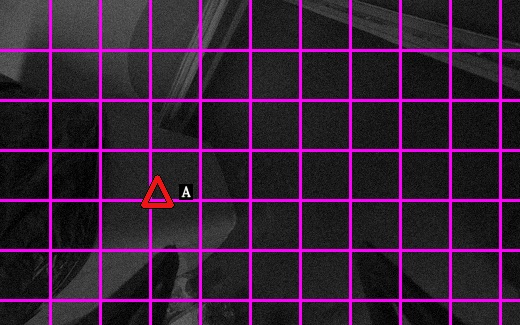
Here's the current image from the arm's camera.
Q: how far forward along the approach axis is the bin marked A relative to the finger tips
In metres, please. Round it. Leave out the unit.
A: 0.16
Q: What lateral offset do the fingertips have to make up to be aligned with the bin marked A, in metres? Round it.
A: left by 0.15
